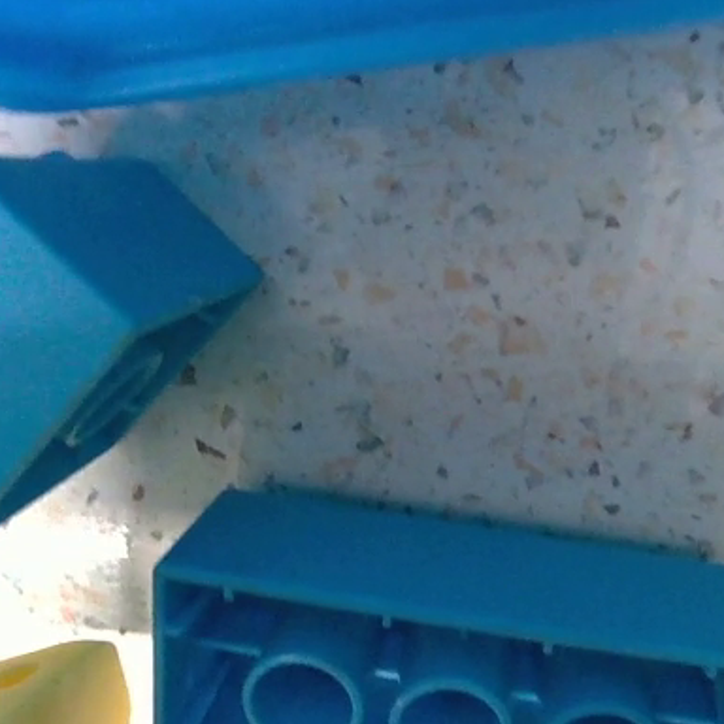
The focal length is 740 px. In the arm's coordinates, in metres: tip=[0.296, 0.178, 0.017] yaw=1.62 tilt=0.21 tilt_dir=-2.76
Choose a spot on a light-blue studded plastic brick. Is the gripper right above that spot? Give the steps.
Light-blue studded plastic brick: pixel (464, 679)
Spot straight below the gripper: (456, 677)
Gap right in the picture ~ 0.002 m
Gap up in the picture ~ 0.010 m
Picture right, in the arm's axes = (cos(yaw), sin(yaw)) = (cos(1.62), sin(1.62)) = (-0.049, 0.999)
Picture up, in the arm's axes = (-sin(yaw), cos(yaw)) = (-0.999, -0.049)
Move = gap right * picture right + gap up * picture up = 0.002 * (-0.049, 0.999) + 0.010 * (-0.999, -0.049) = (-0.010, 0.002) m
Target = tip + move = (0.296, 0.178) + (-0.010, 0.002) = (0.286, 0.180) m
Distance to move = sqrt((-0.010)**2 + 0.002**2) = 0.010 m
Lined up (within 0.02 m)? 0.010 < 0.02, so yes
